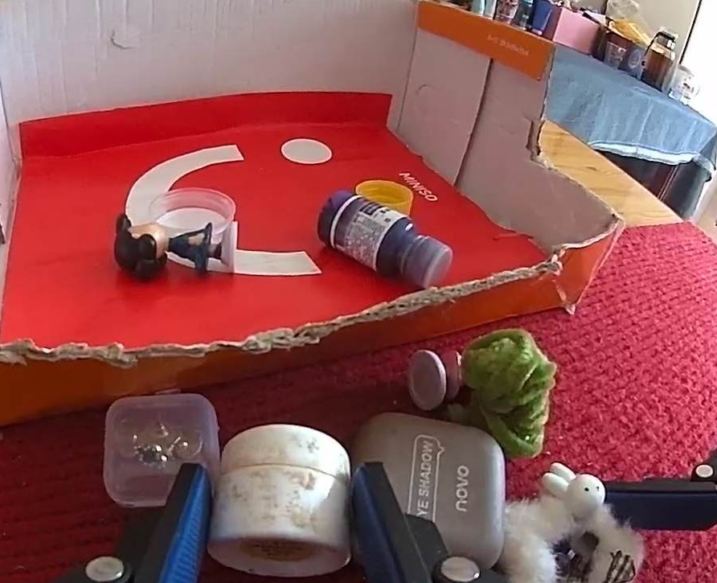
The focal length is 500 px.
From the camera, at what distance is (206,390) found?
0.513 feet

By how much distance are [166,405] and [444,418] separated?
9.4cm

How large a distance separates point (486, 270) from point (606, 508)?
4.90 inches

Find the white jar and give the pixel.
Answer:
(282, 503)

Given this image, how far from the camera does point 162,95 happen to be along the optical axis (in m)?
0.272

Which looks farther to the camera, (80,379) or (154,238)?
(154,238)

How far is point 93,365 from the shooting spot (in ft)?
0.368

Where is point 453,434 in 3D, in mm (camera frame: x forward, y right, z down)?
(143, 30, 42)

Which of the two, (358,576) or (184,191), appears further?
(184,191)

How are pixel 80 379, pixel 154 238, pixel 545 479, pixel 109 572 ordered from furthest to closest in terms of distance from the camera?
pixel 154 238
pixel 545 479
pixel 80 379
pixel 109 572

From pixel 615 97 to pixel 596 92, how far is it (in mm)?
83

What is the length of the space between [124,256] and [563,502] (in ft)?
0.598

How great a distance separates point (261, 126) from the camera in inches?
12.43

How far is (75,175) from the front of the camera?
24.2cm

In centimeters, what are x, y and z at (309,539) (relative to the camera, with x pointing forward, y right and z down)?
(9.6, -0.9, 5.3)

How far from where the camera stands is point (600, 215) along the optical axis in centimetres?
22.1

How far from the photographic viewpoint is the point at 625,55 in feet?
4.255

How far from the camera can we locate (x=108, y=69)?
24.5 cm
